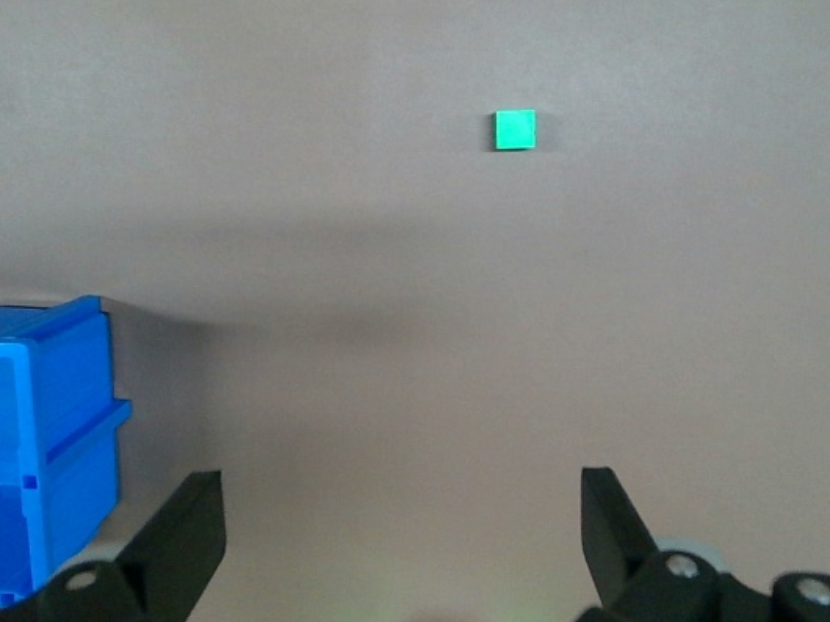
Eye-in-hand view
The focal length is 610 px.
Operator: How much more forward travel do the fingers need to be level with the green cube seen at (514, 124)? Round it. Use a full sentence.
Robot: Counting only the direction the gripper points, the green cube seen at (514, 124) is ahead of the jaw tips by 16 in.
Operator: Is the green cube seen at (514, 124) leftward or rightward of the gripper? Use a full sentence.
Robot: The lateral correction needed for the green cube seen at (514, 124) is to the right.
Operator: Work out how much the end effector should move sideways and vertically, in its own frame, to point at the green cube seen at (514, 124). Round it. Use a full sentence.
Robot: The in-plane displacement from the gripper axis to the green cube seen at (514, 124) amounts to 3 in right and 5 in up.
